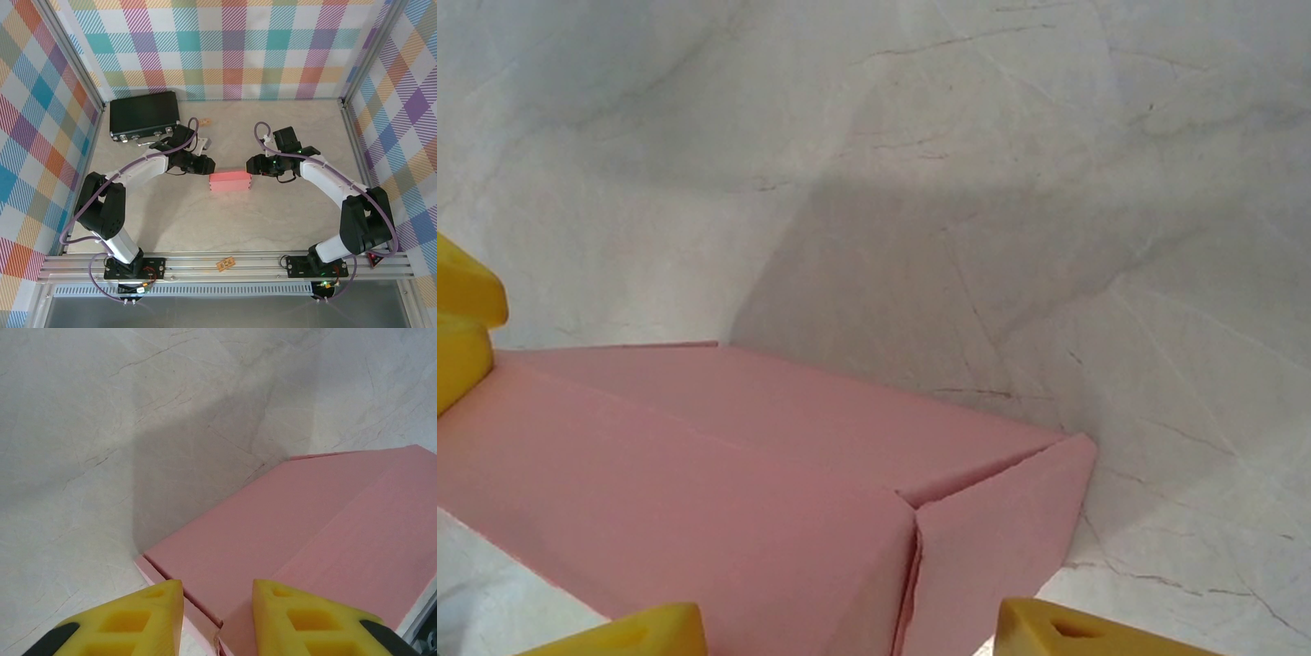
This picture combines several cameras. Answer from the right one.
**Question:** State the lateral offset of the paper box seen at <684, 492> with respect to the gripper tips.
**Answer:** 0.032 metres to the left

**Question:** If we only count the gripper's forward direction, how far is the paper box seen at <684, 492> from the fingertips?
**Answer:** approx. 0.037 metres

